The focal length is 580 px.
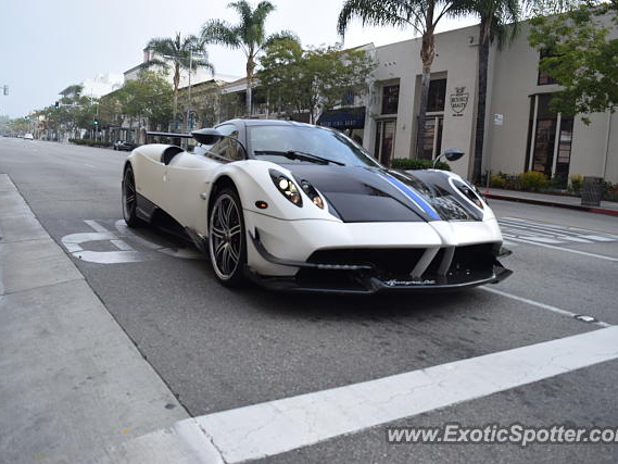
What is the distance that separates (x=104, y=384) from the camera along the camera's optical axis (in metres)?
2.65

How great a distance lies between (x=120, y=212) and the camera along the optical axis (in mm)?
8182

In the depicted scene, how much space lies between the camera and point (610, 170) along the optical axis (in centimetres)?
2067

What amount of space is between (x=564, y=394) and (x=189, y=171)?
349 cm

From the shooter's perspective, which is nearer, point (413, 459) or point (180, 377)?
point (413, 459)

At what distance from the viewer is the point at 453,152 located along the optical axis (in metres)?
5.25

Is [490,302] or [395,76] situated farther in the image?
[395,76]

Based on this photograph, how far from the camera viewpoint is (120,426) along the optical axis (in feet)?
7.43

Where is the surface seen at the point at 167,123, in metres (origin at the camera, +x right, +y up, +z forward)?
(-16.06, 12.35, 66.15)

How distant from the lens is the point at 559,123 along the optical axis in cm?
2283

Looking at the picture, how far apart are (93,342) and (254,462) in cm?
153

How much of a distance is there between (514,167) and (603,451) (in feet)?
78.7

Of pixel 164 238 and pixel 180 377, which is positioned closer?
pixel 180 377

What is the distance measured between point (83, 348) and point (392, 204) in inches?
82.6

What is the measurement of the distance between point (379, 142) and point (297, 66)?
20.2 feet

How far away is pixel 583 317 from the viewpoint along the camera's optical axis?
13.3 feet

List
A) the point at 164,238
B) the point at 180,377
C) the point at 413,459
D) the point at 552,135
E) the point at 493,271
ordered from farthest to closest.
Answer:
the point at 552,135
the point at 164,238
the point at 493,271
the point at 180,377
the point at 413,459

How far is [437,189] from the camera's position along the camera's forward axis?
4.57m

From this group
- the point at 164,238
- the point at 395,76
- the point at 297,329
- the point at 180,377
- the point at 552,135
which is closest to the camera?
the point at 180,377

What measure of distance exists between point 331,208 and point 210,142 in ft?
5.49

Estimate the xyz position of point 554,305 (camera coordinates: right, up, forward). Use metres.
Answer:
(1.82, -0.55, 4.35)

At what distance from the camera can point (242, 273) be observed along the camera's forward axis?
4.01 m

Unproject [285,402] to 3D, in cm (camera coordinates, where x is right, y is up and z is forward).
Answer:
(-10, -73, 249)
